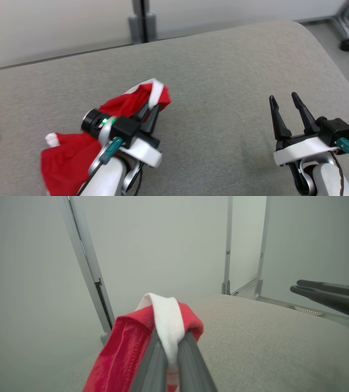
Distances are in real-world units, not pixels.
The distance of point (x=298, y=349) from point (x=228, y=336) is about 6.2 in.
The z-distance from the camera to point (x=305, y=263) is 36.3 in.
Given point (x=253, y=257) and point (x=298, y=349), the farther one from the lens is point (x=253, y=257).
The vector from point (x=253, y=257) to point (x=305, y=263) has a length of 25.5 in.
The camera depth at point (x=292, y=223) is 35.7 in.
